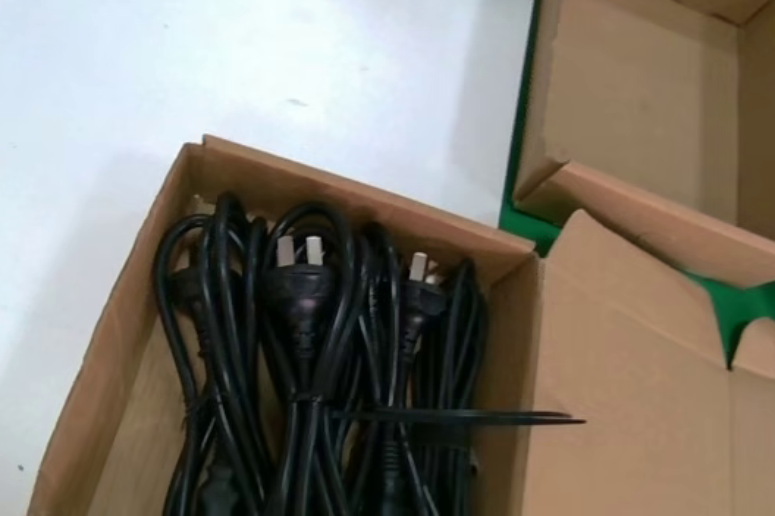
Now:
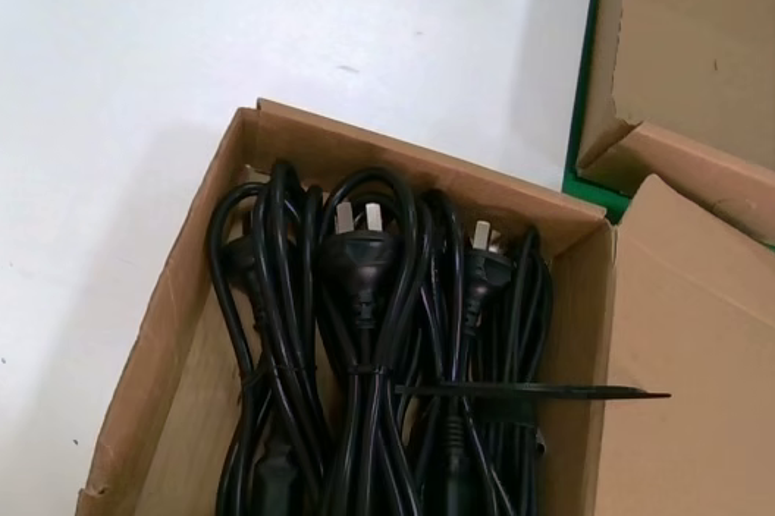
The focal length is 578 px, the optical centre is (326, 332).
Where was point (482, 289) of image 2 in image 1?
[418, 318]
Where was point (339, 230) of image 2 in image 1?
[280, 264]
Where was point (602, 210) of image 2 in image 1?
[531, 243]
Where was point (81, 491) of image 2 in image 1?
out of view
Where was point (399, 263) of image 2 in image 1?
[337, 295]
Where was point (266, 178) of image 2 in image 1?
[212, 209]
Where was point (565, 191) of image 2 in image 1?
[501, 222]
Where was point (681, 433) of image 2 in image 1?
[604, 453]
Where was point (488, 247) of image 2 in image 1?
[424, 277]
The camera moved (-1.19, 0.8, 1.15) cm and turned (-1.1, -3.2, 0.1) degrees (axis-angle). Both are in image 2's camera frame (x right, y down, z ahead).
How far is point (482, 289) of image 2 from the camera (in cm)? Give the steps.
Same point in image 1: (418, 318)
Lens distortion: small
Corrected for the turn = (418, 318) rotated by (1.1, 3.2, -0.1) degrees = (451, 306)
Shift in x = 451 − 482 = -31 px
Pixels from centre = 451 − 326 = 125 px
Depth = (focal length × move right − pixels from centre × move ahead) ÷ shift = (578 × (-1.19) − 125 × 1.15) ÷ (-31) = (-687.82 − 143.75) ÷ (-31) = -831.57 ÷ (-31) = 26.8 cm
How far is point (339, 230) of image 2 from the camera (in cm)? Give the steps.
Same point in image 1: (280, 264)
Lens distortion: small
Corrected for the turn = (280, 264) rotated by (1.1, 3.2, -0.1) degrees = (312, 253)
Shift in x = 312 − 339 = -27 px
Pixels from centre = 312 − 326 = -14 px
Depth = (focal length × move right − pixels from centre × move ahead) ÷ shift = (578 × (-1.19) − (-14) × 1.15) ÷ (-27) = (-687.82 − (-16.1)) ÷ (-27) = -671.72 ÷ (-27) = 24.9 cm
